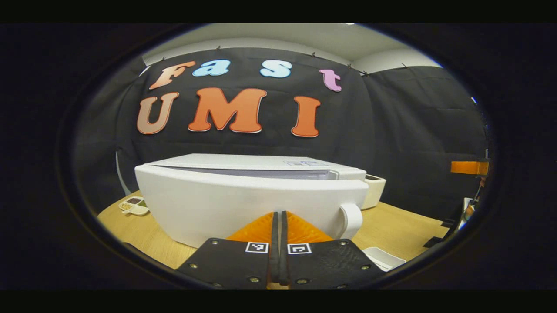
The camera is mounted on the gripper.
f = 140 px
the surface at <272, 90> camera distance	72.4 centimetres
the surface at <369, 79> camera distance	91.1 centimetres
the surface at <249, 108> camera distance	68.9 centimetres
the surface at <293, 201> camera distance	14.6 centimetres
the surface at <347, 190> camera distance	15.2 centimetres
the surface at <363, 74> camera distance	100.2 centimetres
